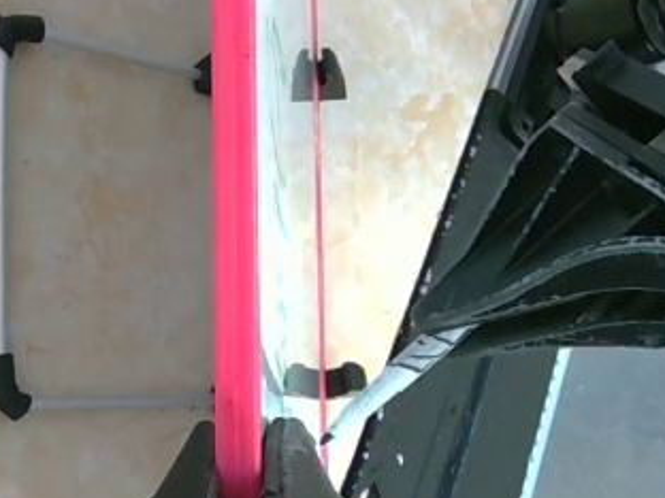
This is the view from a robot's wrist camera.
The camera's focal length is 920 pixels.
Question: Compute the depth of the spot at pixel 585,386 in camera coordinates. Measure in centimeters. Tell me briefly.
Answer: 59.2 cm, roughly.

Question: Let me know the depth of the spot at pixel 644,45. Measure in centimeters. Tell me briefly.
Answer: Looks like 58.8 cm.

Question: Quick one: depth of the spot at pixel 550,241 (centimeters)? Tell me briefly.
Answer: Approximately 29.6 cm.

Question: distance camera the spot at pixel 188,477
Measure in centimeters. Tell me briefly.
Answer: About 11.5 cm.

Question: The spot at pixel 644,45 to the spot at pixel 595,303, how far (centimeters)? Tell me briefly.
Answer: ~34.9 cm

Question: Is the distance from the camera to the spot at pixel 425,98 greater than the distance to the spot at pixel 595,303? Write 1 for yes and 0 for no.
Answer: 1

Question: Using depth, how far is the spot at pixel 188,477 from the spot at pixel 425,98 (centimeters)? Tell me briefly.
Answer: Best guess: 44.5 cm.

